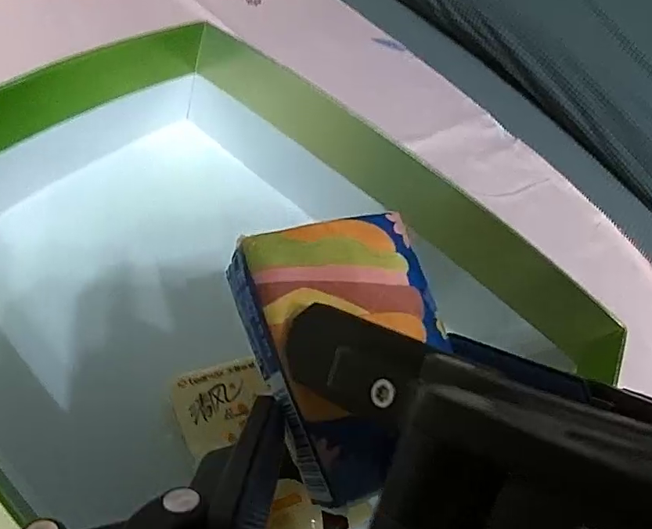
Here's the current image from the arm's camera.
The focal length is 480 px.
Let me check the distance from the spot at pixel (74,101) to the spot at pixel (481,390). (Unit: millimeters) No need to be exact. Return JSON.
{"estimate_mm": 220}
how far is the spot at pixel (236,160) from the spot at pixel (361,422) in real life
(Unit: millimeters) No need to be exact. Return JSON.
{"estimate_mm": 200}
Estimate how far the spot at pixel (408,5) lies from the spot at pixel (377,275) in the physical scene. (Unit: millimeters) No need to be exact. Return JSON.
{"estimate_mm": 649}
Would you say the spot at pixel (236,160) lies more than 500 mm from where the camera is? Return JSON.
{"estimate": false}
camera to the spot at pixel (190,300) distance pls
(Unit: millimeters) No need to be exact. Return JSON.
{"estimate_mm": 208}
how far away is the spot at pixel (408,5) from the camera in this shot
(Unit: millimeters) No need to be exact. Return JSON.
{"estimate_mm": 637}
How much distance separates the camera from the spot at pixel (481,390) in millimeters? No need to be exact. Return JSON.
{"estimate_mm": 58}
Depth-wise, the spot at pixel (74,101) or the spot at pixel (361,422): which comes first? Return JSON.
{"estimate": "spot at pixel (361,422)"}
